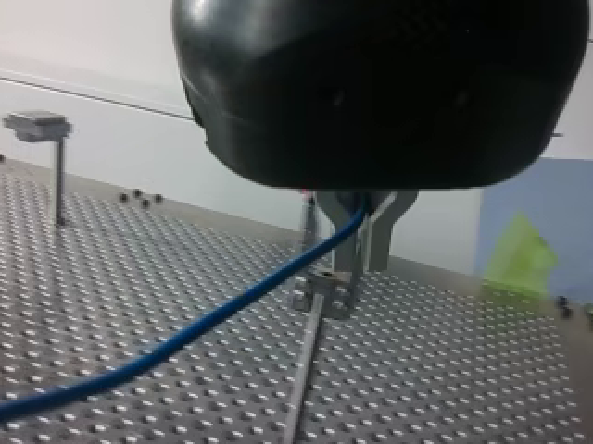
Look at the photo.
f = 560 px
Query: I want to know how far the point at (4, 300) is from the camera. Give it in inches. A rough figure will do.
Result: Around 17 inches.
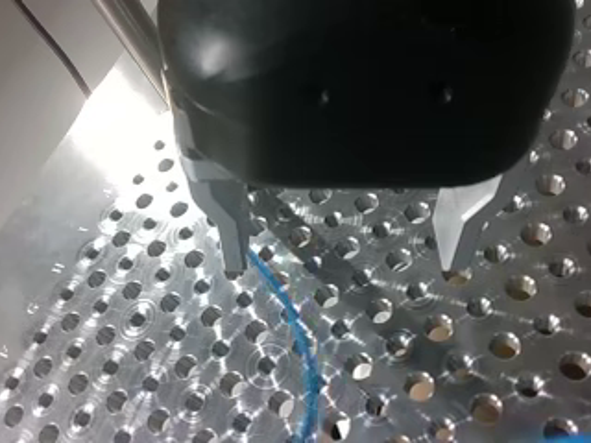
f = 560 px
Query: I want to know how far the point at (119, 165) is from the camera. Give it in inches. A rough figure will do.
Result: Around 11 inches.
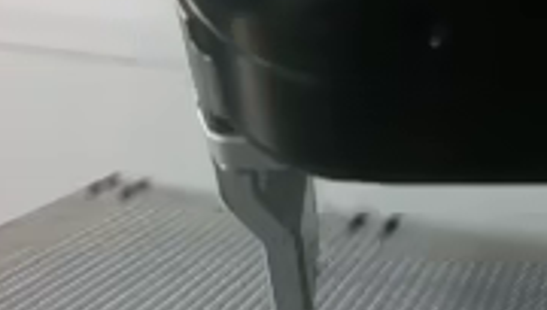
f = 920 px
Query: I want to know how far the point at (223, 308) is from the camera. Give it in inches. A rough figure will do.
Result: Around 24 inches.
